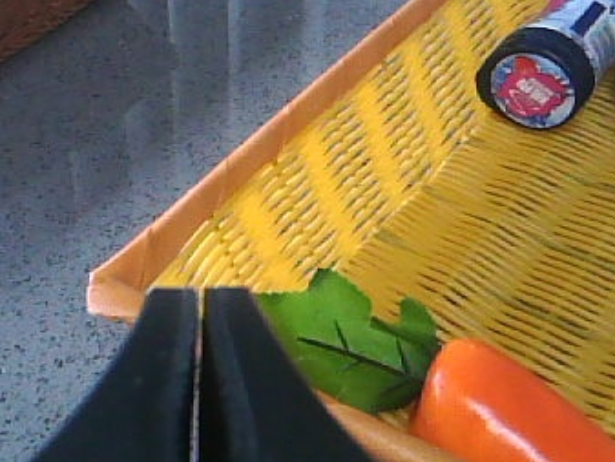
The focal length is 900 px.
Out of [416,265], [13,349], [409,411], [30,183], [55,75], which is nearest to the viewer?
[409,411]

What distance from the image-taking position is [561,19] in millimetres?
446

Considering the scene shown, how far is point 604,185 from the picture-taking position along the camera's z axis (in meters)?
0.431

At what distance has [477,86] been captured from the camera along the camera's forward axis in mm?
455

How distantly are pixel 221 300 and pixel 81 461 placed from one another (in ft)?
0.124

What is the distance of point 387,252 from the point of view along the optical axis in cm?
38.7

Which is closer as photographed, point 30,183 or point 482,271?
point 482,271

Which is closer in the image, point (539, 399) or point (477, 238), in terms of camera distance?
point (539, 399)

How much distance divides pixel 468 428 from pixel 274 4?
37.4 cm

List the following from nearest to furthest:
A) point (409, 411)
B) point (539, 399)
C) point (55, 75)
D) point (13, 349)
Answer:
1. point (539, 399)
2. point (409, 411)
3. point (13, 349)
4. point (55, 75)

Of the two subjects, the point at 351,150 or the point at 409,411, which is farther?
the point at 351,150

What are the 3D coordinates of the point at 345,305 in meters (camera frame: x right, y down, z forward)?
(0.012, 0.024, 0.295)

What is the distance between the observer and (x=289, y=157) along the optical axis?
34.2cm

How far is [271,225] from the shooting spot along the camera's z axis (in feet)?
1.101

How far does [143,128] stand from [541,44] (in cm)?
20.3

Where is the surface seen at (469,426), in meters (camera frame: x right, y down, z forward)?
(0.046, 0.055, 0.274)

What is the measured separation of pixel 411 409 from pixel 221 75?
0.267 metres

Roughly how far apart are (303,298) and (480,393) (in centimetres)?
5.8

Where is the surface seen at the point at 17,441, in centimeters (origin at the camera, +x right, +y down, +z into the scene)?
(-10.5, 7.6, 32.7)

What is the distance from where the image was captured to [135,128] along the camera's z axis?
1.553ft

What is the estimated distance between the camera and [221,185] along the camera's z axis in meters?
0.313

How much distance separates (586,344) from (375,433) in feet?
0.490

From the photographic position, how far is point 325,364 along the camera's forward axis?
11.61 inches
